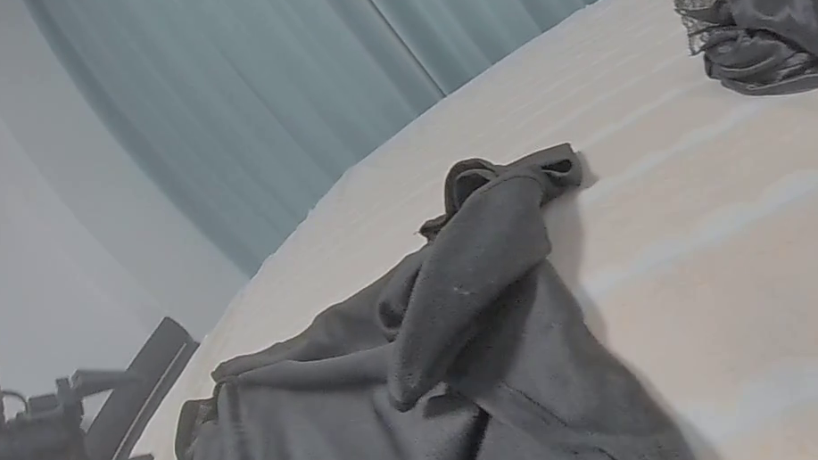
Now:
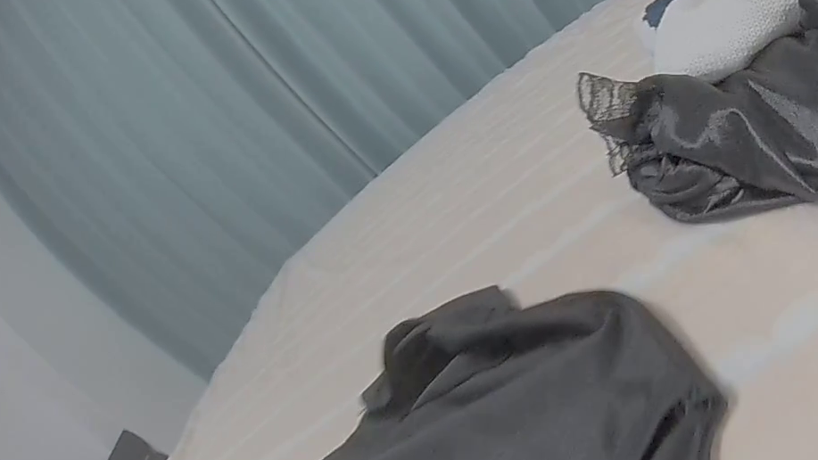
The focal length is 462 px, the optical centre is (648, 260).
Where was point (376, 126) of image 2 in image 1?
[452, 50]
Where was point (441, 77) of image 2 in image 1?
[521, 9]
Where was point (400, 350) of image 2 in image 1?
[464, 183]
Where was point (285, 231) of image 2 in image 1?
[351, 142]
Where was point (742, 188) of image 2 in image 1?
[813, 62]
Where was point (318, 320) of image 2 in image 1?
[378, 203]
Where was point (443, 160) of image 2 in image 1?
[519, 74]
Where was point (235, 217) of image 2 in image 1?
[305, 124]
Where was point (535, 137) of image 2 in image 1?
[614, 49]
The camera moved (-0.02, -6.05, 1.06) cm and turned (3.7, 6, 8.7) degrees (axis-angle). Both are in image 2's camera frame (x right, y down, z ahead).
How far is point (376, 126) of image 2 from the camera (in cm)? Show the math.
In image 1: (452, 50)
Lens distortion: too large to triangulate
Depth ≈ 138.4 cm
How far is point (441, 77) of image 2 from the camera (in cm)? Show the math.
In image 1: (521, 9)
Lens distortion: too large to triangulate
Depth ≈ 134.8 cm
